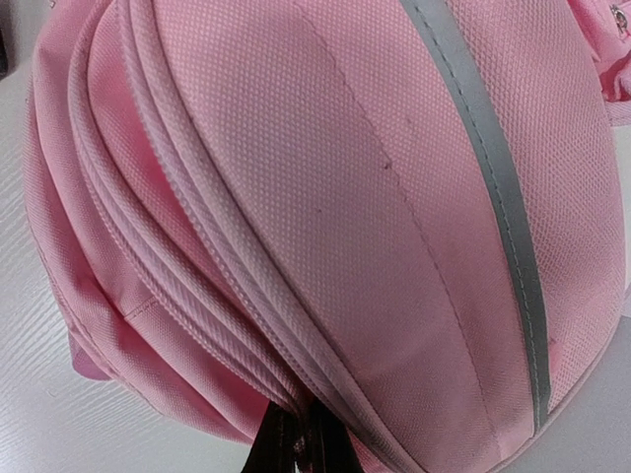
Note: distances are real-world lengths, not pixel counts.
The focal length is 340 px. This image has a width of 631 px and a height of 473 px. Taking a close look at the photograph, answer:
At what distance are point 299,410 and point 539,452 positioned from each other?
43.4 centimetres

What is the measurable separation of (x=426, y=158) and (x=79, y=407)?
25.5cm

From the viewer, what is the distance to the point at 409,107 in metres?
0.072

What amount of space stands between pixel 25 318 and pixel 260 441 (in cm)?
20.1

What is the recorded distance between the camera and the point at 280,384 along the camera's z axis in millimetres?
82

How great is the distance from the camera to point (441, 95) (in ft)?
0.238

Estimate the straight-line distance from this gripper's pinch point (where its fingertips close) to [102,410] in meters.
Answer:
0.185

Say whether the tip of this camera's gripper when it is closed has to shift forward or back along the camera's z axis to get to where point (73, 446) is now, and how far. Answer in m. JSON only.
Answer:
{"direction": "forward", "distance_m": 0.085}

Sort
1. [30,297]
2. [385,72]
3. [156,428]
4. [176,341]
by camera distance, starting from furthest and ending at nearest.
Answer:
1. [156,428]
2. [30,297]
3. [176,341]
4. [385,72]

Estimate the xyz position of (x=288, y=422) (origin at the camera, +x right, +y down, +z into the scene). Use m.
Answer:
(-0.005, 0.046, 0.076)

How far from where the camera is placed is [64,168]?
9.9cm

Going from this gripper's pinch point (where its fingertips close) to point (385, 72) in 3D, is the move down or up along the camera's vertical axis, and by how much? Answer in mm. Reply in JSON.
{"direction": "up", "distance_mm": 88}

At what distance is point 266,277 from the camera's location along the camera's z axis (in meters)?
0.073

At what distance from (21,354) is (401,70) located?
0.265 m

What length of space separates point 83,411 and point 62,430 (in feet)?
0.099

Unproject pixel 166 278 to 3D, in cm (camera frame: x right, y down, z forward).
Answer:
(-3.7, 1.1, 8.3)

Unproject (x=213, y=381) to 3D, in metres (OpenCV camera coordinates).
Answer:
(-0.033, 0.051, 0.109)

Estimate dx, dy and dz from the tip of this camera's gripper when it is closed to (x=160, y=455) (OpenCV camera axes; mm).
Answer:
(-112, 110, 105)

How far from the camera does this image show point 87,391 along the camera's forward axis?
0.181 m

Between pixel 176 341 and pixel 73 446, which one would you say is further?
pixel 73 446

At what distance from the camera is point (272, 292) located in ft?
0.242

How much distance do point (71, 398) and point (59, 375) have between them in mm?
19

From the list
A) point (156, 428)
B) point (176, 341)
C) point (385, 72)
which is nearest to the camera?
point (385, 72)

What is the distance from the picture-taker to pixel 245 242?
72 mm

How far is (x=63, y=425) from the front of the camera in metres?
0.176

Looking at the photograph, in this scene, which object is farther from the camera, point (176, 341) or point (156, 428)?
point (156, 428)
